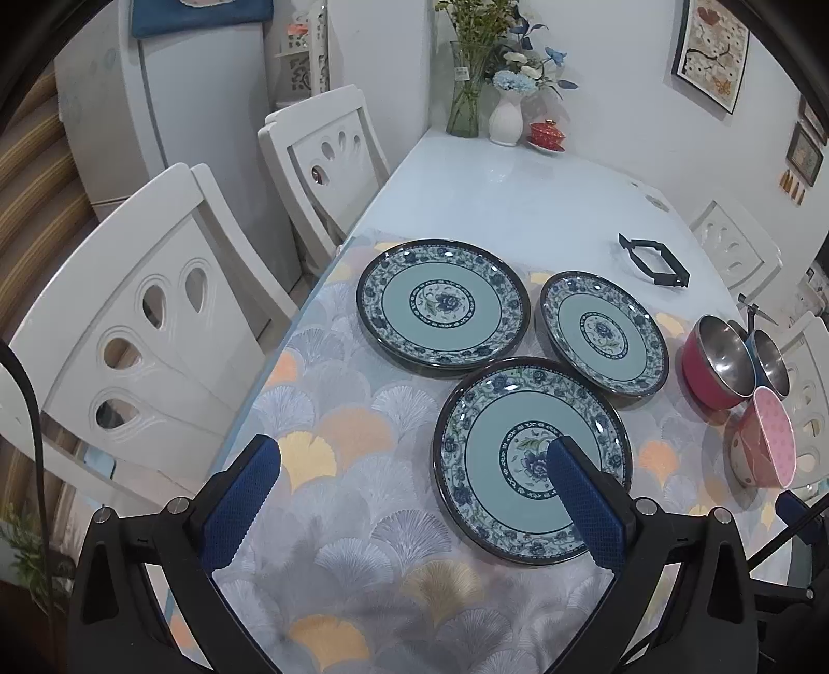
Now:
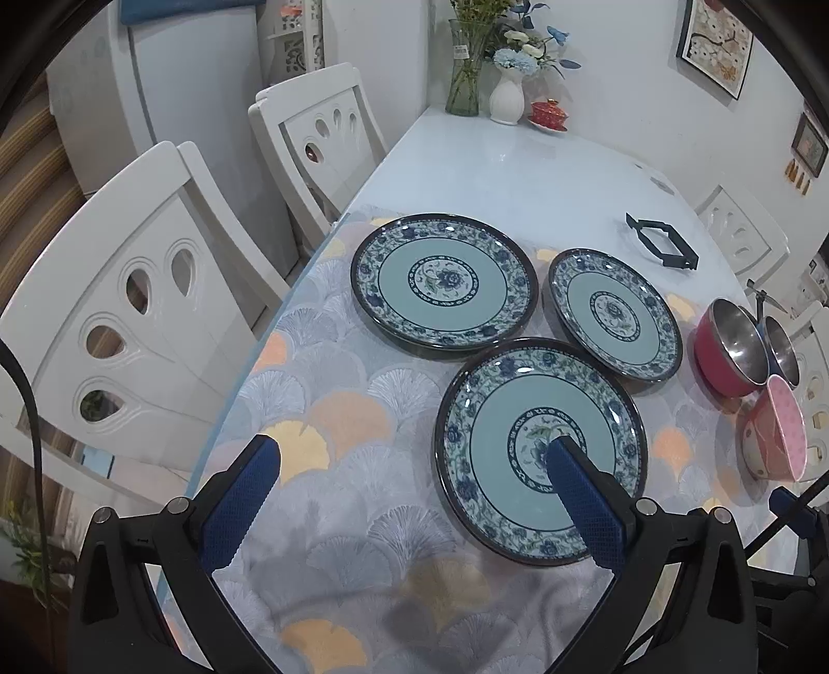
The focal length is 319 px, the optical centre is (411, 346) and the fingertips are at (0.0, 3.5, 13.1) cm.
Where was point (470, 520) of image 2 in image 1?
[465, 522]
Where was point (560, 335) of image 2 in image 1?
[550, 354]
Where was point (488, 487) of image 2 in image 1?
[481, 492]
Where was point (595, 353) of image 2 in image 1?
[582, 371]
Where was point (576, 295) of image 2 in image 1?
[567, 316]
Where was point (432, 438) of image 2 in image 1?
[431, 449]
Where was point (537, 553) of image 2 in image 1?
[526, 554]
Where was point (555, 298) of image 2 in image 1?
[546, 319]
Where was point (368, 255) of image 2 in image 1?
[372, 279]
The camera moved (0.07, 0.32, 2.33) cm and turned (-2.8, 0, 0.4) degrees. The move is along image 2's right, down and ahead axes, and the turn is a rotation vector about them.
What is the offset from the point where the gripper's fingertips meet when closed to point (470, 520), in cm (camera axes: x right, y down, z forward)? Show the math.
Same point in image 1: (465, 522)
Lens distortion: too large to triangulate
Estimated depth ≈ 17.0 cm
Right of the camera ≈ 3.6 cm
Down from the camera ≈ 10.6 cm
Offset = (right, down, depth) − fingertips = (3.6, 10.6, 17.0) − (0.0, 3.5, 13.1) = (3.6, 7.1, 3.9) cm
If I closed now, would that point be between the fingertips? no
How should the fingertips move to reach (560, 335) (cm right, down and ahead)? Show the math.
Same point in image 1: (550, 354)
Lens distortion: too large to triangulate
Estimated depth ≈ 27.0 cm
Right of the camera ≈ 13.7 cm
Down from the camera ≈ -1.0 cm
Offset = (right, down, depth) − fingertips = (13.7, -1.0, 27.0) − (0.0, 3.5, 13.1) = (13.7, -4.5, 13.9) cm
If I closed now, would that point be between the fingertips? no
